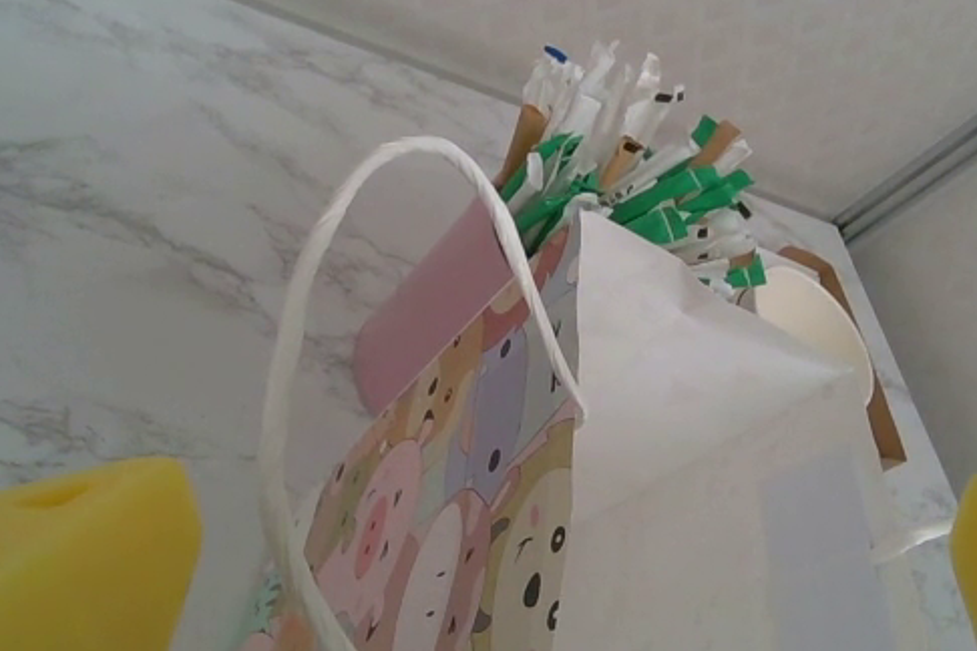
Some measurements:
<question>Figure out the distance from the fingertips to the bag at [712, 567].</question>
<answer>19.3 centimetres.</answer>
